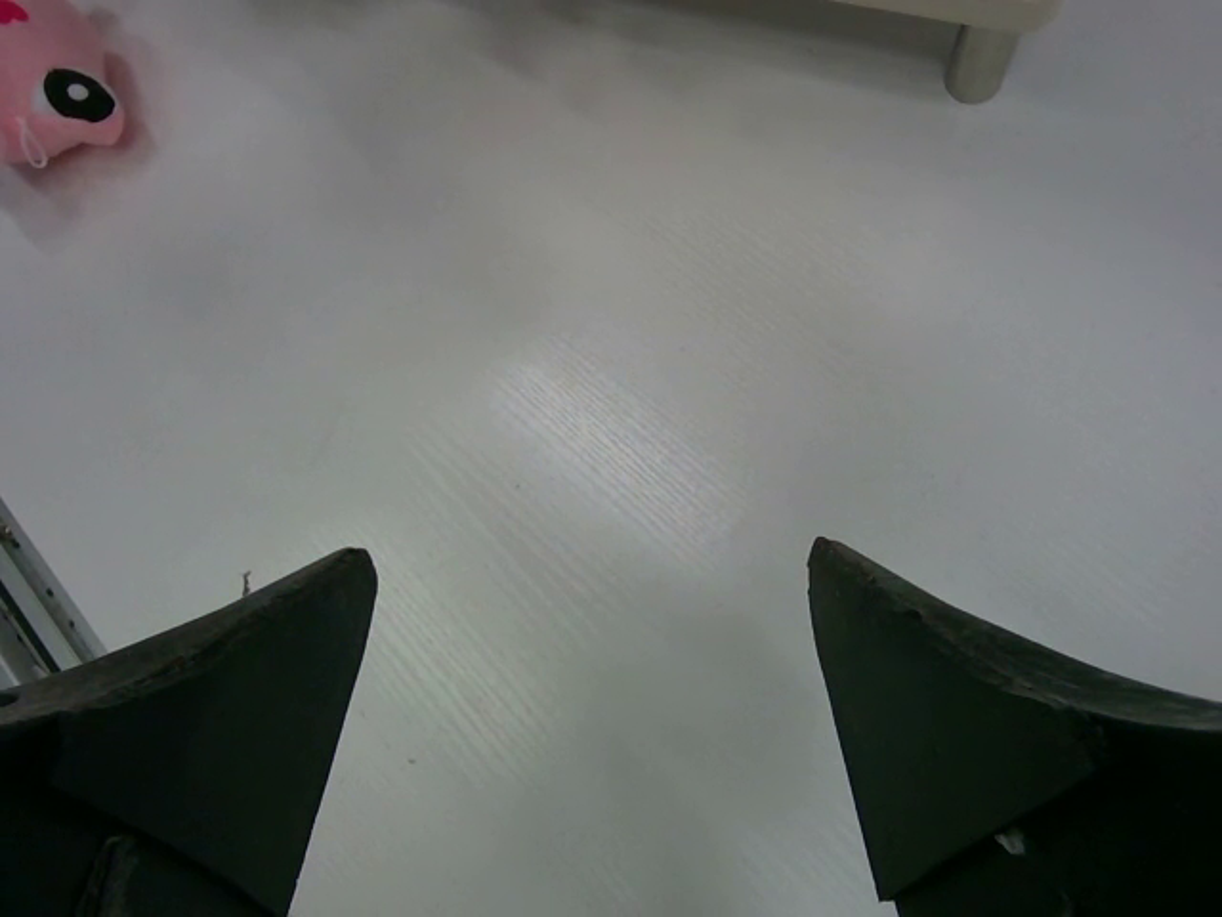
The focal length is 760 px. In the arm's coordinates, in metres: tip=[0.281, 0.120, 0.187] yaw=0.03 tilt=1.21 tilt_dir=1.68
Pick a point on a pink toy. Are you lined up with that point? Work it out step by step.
Pink toy: at (58, 104)
Spot straight below the gripper: (680, 640)
Error right in the image ≈ -0.315 m
Error up in the image ≈ 0.280 m
Image right, in the arm's axes = (cos(yaw), sin(yaw)) = (cos(0.03), sin(0.03)) = (1.000, 0.030)
Image up, in the arm's axes = (-sin(yaw), cos(yaw)) = (-0.030, 1.000)
Move = error right × image right + error up × image up = -0.315 × (1.000, 0.030) + 0.280 × (-0.030, 1.000) = (-0.323, 0.271) m
Target = tip + move = (0.281, 0.120) + (-0.323, 0.271) = (-0.042, 0.391) m
Length of the move = √((-0.323)² + 0.271²) = 0.422 m
Lined up (within 0.02 m)? 0.422 ≥ 0.02, so no
